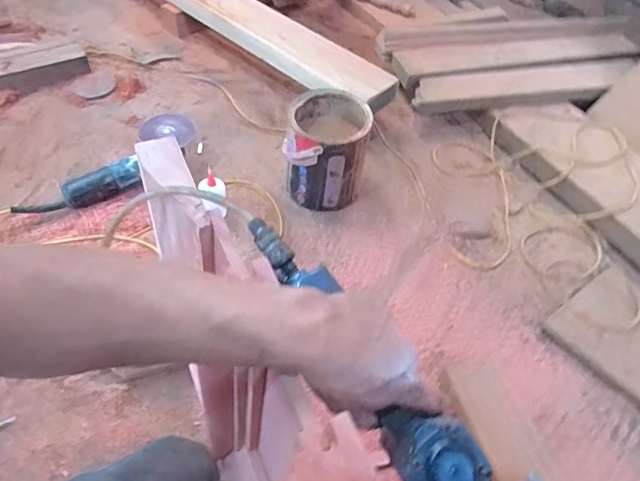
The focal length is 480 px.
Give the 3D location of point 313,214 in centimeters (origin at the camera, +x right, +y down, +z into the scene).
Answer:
(-1.5, -5.7, 105.1)

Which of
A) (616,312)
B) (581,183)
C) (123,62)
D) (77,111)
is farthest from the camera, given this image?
(123,62)

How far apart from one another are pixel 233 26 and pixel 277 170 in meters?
0.54

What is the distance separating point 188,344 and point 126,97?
1.14 meters

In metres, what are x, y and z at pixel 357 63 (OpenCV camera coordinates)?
(0.094, -0.440, 1.190)

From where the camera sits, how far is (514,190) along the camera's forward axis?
116.1 centimetres

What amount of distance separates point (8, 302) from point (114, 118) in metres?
1.08

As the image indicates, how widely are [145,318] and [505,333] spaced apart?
2.566 ft

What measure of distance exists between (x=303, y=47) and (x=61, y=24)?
0.84 m

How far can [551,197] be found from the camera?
3.690ft

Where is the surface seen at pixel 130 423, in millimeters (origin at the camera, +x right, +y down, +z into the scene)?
(-298, 288, 752)

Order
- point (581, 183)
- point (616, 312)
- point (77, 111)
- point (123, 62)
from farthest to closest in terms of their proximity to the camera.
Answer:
point (123, 62) > point (77, 111) > point (581, 183) > point (616, 312)

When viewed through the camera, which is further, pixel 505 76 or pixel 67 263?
pixel 505 76

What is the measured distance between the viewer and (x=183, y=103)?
1.27 m

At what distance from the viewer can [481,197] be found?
1.14 metres

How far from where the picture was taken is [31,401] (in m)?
0.76

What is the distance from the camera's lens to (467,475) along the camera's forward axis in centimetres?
33.7

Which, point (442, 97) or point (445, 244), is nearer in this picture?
point (445, 244)

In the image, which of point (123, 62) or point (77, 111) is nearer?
point (77, 111)

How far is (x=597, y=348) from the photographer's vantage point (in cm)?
88.1

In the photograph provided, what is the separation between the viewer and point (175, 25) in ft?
4.92

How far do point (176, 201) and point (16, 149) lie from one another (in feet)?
2.99

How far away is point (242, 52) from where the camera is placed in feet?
4.50
